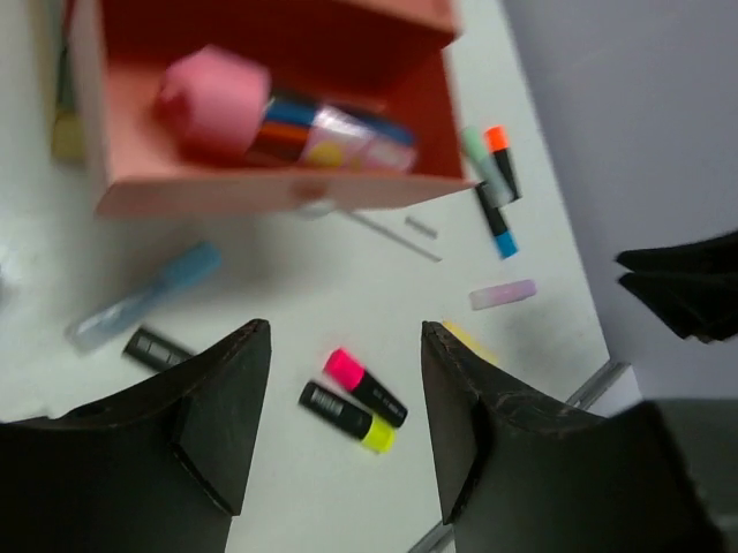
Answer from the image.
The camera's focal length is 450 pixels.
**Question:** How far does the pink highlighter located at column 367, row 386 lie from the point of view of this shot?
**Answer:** 0.430 m

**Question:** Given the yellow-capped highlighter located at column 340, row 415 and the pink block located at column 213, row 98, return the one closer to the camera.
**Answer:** The pink block

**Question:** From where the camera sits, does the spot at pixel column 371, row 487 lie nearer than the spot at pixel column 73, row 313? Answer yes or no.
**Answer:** No

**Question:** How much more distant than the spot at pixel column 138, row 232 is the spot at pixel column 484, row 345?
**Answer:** 0.221 m

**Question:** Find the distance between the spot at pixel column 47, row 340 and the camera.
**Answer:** 0.299 m

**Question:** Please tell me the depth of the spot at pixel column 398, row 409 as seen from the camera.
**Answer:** 0.452 m

